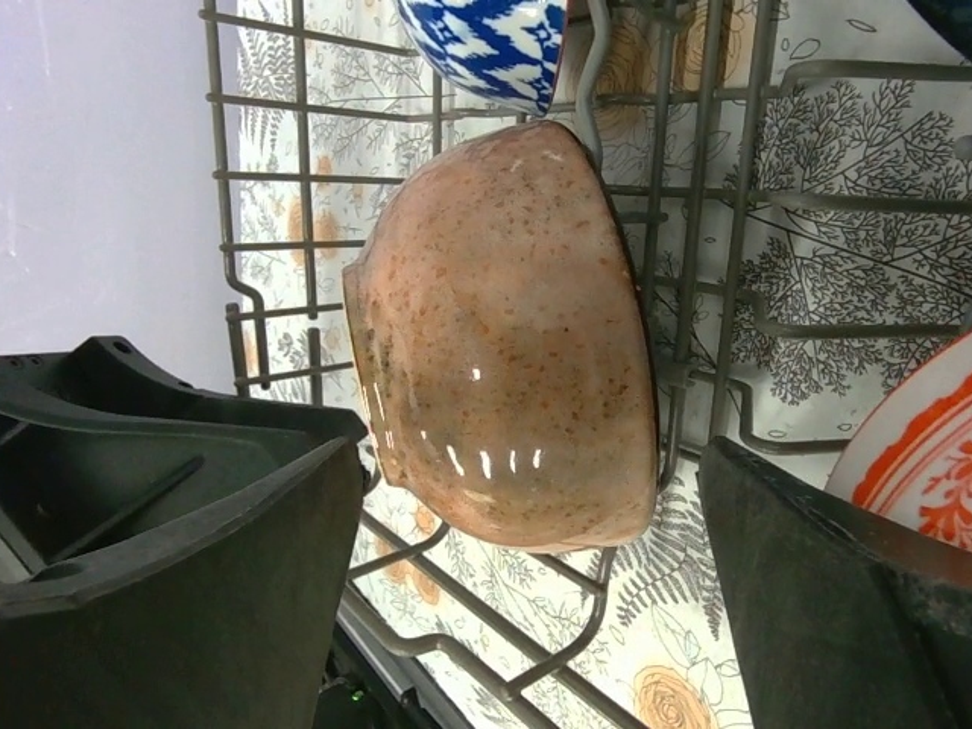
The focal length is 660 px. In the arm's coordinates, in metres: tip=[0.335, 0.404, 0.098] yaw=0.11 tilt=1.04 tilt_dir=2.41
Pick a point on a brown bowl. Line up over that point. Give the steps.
Brown bowl: at (497, 330)
Going straight down, the gripper lands at: (529, 452)
Offset right in the image ≈ -0.005 m
Offset up in the image ≈ 0.028 m
Image right, in the arm's axes = (cos(yaw), sin(yaw)) = (cos(0.11), sin(0.11)) = (0.994, 0.110)
Image up, in the arm's axes = (-sin(yaw), cos(yaw)) = (-0.110, 0.994)
Move = offset right · image right + offset up · image up = -0.005 · (0.994, 0.110) + 0.028 · (-0.110, 0.994) = (-0.008, 0.027) m
Goal = tip + move = (0.335, 0.404) + (-0.008, 0.027) = (0.327, 0.431) m
Length of the move = √((-0.008)² + 0.027²) = 0.028 m
Lined up before the move (within 0.02 m)? 0.028 ≥ 0.02, so no
